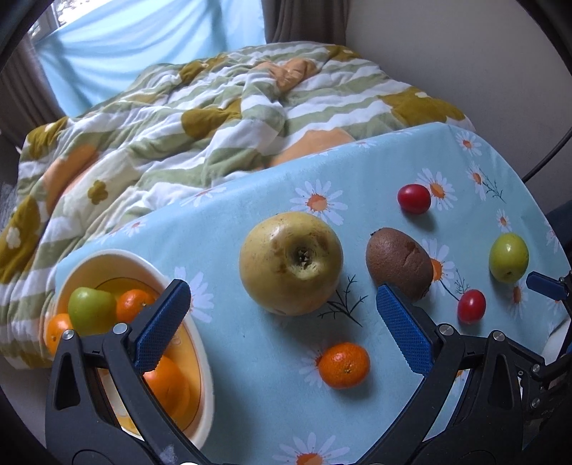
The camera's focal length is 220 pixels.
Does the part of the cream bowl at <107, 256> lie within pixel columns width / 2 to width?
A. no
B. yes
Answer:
A.
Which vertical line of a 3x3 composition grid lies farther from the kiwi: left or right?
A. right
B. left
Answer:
B.
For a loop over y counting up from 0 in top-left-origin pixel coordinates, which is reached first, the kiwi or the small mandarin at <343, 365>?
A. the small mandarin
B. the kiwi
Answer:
B.
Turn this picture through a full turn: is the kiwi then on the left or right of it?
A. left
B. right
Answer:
B.
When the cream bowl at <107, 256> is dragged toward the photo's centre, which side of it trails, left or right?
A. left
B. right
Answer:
A.
